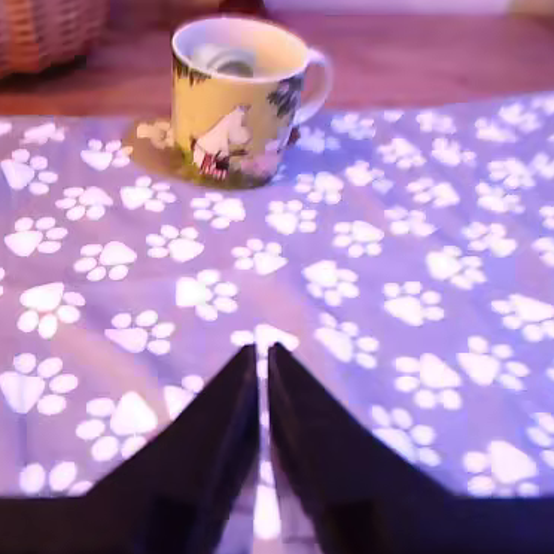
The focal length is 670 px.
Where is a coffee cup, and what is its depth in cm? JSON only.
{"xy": [234, 104], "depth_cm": 37.5}
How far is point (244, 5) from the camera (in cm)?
59.6
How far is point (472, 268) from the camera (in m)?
0.382
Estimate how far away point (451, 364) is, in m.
0.324
